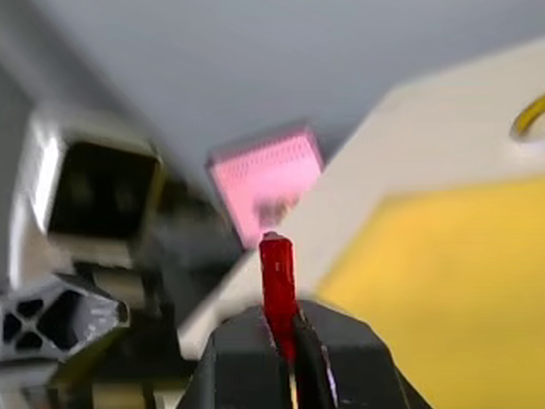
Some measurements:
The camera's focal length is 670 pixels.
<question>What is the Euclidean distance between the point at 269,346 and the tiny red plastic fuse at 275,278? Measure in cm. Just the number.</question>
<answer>1.7</answer>
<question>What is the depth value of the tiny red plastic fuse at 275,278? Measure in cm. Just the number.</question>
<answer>9.1</answer>
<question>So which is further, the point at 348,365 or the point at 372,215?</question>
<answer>point at 372,215</answer>
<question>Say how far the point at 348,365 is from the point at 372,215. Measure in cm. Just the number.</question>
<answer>61.7</answer>
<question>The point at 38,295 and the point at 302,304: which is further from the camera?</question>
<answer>point at 38,295</answer>
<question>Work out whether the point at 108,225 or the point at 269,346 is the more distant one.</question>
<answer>point at 108,225</answer>
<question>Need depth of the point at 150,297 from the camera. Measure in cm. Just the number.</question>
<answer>22.5</answer>
